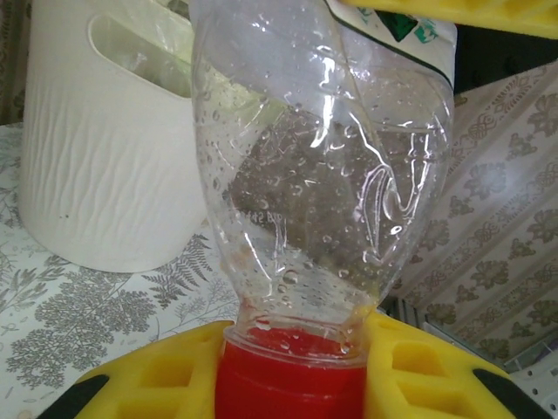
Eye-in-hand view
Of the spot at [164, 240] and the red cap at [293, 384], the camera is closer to the red cap at [293, 384].
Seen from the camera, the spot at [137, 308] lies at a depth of 38.8 cm.
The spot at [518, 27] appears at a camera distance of 7.8 cm.
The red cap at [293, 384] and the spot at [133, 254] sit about 37.9 cm from each other.
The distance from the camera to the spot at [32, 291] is 34.2 cm.
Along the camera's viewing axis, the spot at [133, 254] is 39.4 cm out.
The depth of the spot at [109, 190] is 32.7 cm.
